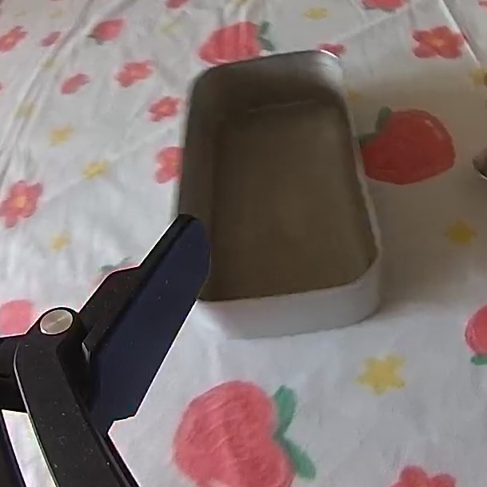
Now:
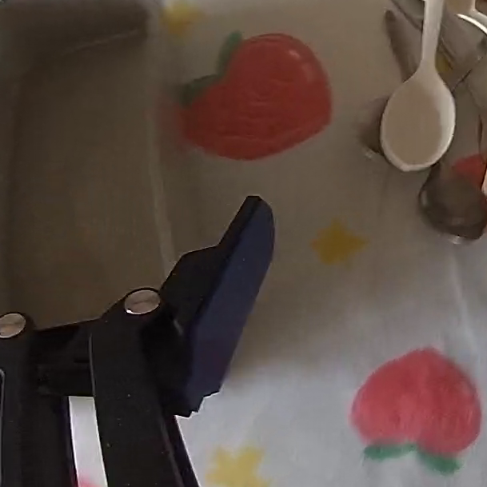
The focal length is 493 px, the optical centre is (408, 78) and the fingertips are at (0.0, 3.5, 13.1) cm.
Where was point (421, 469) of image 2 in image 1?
out of view
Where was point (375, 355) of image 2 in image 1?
[481, 298]
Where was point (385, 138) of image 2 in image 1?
out of view
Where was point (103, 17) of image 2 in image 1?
[291, 89]
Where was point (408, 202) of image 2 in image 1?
out of view
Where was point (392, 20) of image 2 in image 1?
out of view
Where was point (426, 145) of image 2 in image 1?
out of view
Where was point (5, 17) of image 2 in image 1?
[218, 81]
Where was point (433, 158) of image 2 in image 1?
out of view
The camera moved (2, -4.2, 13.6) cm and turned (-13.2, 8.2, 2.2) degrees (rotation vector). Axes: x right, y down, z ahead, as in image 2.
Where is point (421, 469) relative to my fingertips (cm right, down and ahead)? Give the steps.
In image 1: out of view, so can't triangulate
Depth by eye: about 14.4 cm
Right of the camera: about 0.5 cm
Down from the camera: about 14.9 cm
Offset = (right, down, depth) - fingertips = (0.5, 14.9, 14.4) - (0.0, 3.5, 13.1) = (0.5, 11.4, 1.3) cm
Would closing now pinch that exact spot? no
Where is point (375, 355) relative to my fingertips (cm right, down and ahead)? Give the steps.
In image 1: (481, 298)
Lens distortion: large, but it has little effect on this depth
Corrected for the turn = (481, 298) rotated by (13.2, -8.2, -2.2) degrees = (413, 169)
Shift in y = 169 - 355 = -186 px
Pixels from centre = 169 - 78 = 91 px
Depth = (focal length * move down - pixels from centre * move ahead) / shift = (493 * (-4.2) - 91 * 13.6) / (-186) = (-2070.6 - 1237.6) / (-186) = -3308.2 / (-186) = 17.8 cm
Right of the camera: about -1.4 cm
Down from the camera: about 11.3 cm
Offset = (right, down, depth) - fingertips = (-1.4, 11.3, 17.8) - (0.0, 3.5, 13.1) = (-1.4, 7.8, 4.7) cm
Would closing now pinch that exact spot? no
